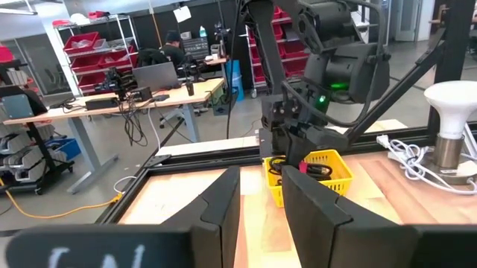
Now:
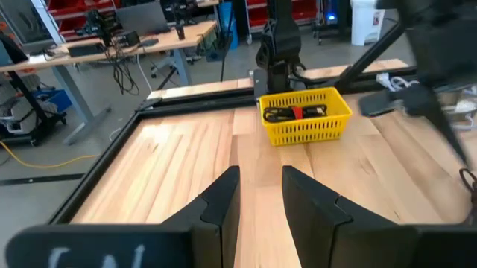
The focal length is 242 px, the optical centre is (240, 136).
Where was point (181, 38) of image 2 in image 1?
[190, 94]
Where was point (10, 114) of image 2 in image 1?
[20, 162]
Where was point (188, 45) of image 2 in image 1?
[196, 101]
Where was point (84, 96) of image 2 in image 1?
[93, 145]
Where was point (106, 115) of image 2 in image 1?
[112, 163]
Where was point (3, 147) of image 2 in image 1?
[7, 196]
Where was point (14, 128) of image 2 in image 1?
[22, 176]
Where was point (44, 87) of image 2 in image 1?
[57, 136]
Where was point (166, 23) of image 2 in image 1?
[177, 78]
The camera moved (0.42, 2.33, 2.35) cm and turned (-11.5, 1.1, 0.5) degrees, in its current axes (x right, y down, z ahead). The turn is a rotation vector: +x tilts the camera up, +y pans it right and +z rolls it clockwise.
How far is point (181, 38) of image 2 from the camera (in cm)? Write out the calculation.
Same point in image 1: (190, 94)
Lens distortion: small
Corrected for the turn = (190, 94) rotated by (11.5, -1.1, -0.5) degrees = (181, 42)
Disparity in y = 42 - 38 = 4 px, too small to triangulate
Depth by eye: about 178.0 cm
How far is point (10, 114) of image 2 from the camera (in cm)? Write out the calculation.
Same point in image 1: (20, 162)
Lens distortion: small
Corrected for the turn = (20, 162) rotated by (11.5, -1.1, -0.5) degrees = (12, 115)
Disparity in x = 12 - 10 = 2 px, too small to triangulate
Depth by eye: about 231.8 cm
